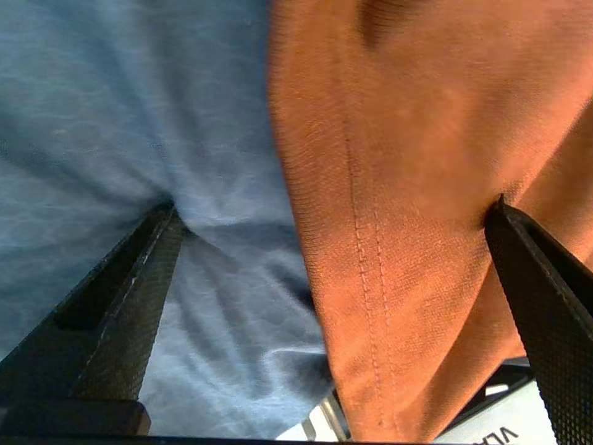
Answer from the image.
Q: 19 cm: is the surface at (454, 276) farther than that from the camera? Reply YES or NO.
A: NO
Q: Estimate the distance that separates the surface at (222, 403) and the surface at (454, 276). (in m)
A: 0.109 m
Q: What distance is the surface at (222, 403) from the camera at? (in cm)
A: 17.0 cm
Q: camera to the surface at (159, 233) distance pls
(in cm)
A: 10.5 cm
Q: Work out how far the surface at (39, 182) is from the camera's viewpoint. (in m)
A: 0.106 m
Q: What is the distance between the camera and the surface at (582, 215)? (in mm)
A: 130 mm
